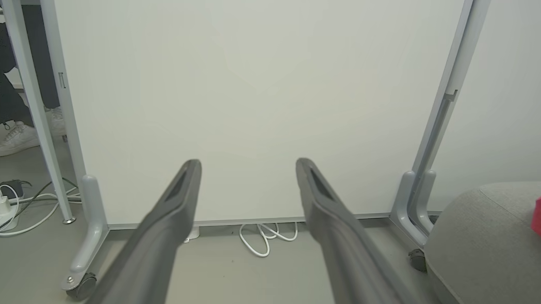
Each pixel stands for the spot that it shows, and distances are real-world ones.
the spot at pixel x=20, y=245 to the spot at pixel x=118, y=151 straight line: 47.8cm
camera depth of the spot at pixel x=539, y=153: 89.7cm
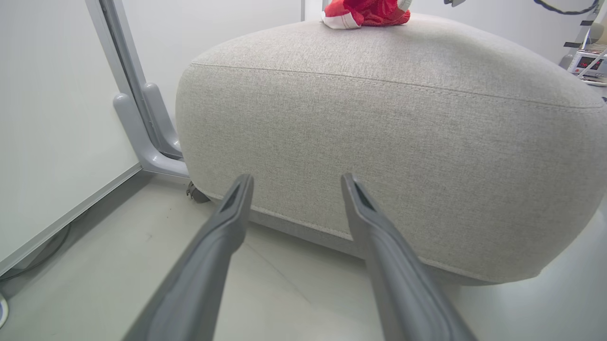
the spot at pixel x=284, y=134 to the spot at pixel x=84, y=270 straight line: 47.1cm
camera depth of the spot at pixel x=506, y=313: 34.8cm
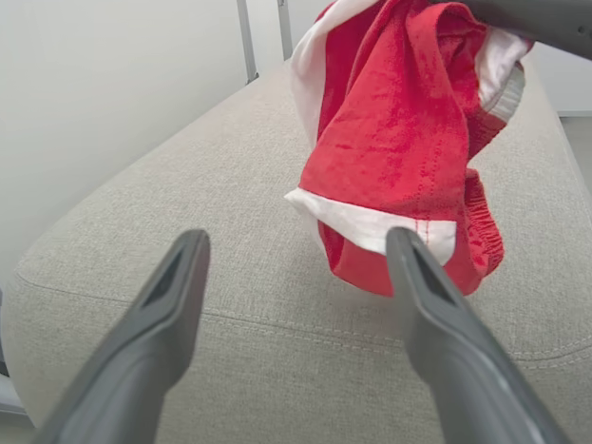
the spot at pixel x=299, y=308 to the shorts at x=396, y=99 straight line: 17.5cm
camera depth of the shorts at x=396, y=99: 20.6cm
